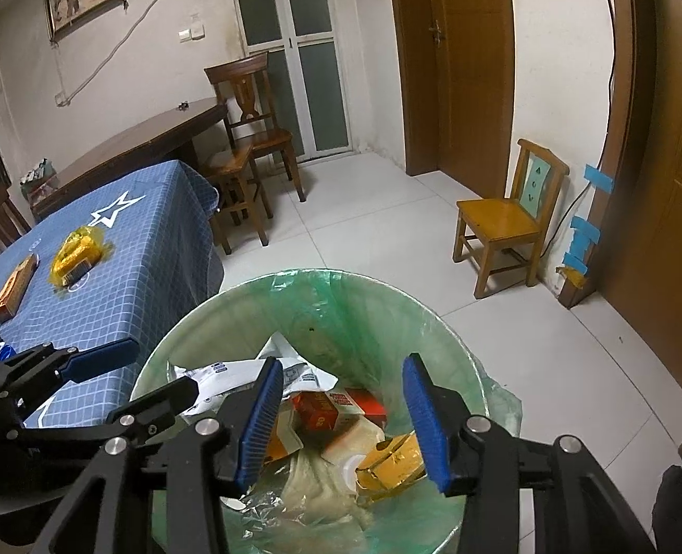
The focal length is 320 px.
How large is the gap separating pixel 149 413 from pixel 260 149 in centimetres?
173.9

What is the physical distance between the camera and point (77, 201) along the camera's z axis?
550mm

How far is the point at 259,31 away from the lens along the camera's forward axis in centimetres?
162.6

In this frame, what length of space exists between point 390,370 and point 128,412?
7.47 inches

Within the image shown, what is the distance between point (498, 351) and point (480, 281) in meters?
0.26

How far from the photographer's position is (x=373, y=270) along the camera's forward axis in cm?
130.8

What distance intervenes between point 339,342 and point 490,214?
97.4 cm

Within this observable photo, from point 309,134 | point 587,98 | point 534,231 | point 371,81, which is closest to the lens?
point 587,98

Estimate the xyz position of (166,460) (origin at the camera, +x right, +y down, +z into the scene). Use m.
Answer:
(-0.046, 0.047, 0.064)

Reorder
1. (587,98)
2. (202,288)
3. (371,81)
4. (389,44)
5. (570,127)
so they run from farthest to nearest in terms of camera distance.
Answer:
1. (371,81)
2. (389,44)
3. (570,127)
4. (587,98)
5. (202,288)

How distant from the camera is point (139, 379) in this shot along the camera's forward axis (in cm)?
18.8

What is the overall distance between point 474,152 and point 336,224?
0.85 meters

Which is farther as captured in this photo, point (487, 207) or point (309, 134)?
point (309, 134)

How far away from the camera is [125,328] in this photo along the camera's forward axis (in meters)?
0.23

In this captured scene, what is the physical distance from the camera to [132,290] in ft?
0.89

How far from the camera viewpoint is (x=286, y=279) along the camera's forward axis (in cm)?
24.9

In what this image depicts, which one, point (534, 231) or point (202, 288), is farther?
point (534, 231)

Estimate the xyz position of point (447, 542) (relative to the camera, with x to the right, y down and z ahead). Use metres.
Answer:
(0.049, 0.122, 0.103)

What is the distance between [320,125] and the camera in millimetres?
2228

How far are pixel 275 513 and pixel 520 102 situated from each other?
4.157 ft

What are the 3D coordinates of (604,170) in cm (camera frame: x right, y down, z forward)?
(77.0, -32.2, 66.2)

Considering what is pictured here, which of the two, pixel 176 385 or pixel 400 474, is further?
pixel 400 474

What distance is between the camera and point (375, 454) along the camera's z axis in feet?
0.63
